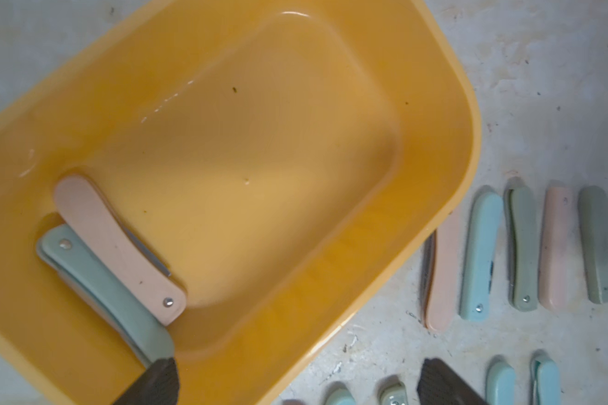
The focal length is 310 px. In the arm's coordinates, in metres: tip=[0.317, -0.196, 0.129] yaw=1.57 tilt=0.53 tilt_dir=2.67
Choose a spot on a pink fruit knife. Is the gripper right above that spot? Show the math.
Pink fruit knife: pixel (118, 249)
Where the gripper would land: (241, 268)
Gap right in the picture ≈ -0.072 m
Gap up in the picture ≈ 0.017 m
Picture right, in the arm's axes = (cos(yaw), sin(yaw)) = (cos(1.57), sin(1.57)) = (0.001, 1.000)
Picture up, in the arm's axes = (-sin(yaw), cos(yaw)) = (-1.000, 0.001)
Move = gap right × picture right + gap up × picture up = -0.072 × (0.001, 1.000) + 0.017 × (-1.000, 0.001) = (-0.017, -0.072) m
Target = tip + move = (0.317, -0.196) + (-0.017, -0.072) = (0.300, -0.268) m
Distance to move = √((-0.017)² + (-0.072)²) = 0.074 m
Lined up (within 0.02 m)? 0.074 ≥ 0.02, so no
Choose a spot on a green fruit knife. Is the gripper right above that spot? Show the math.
Green fruit knife: pixel (104, 282)
Where the gripper would land: (241, 268)
Gap right in the picture ≈ -0.079 m
Gap up in the picture ≈ 0.000 m
Picture right, in the arm's axes = (cos(yaw), sin(yaw)) = (cos(1.57), sin(1.57)) = (0.001, 1.000)
Picture up, in the arm's axes = (-sin(yaw), cos(yaw)) = (-1.000, 0.001)
Move = gap right × picture right + gap up × picture up = -0.079 × (0.001, 1.000) + 0.000 × (-1.000, 0.001) = (0.000, -0.079) m
Target = tip + move = (0.317, -0.196) + (0.000, -0.079) = (0.317, -0.275) m
Distance to move = √(0.000² + (-0.079)²) = 0.079 m
Lined up (within 0.02 m)? 0.079 ≥ 0.02, so no
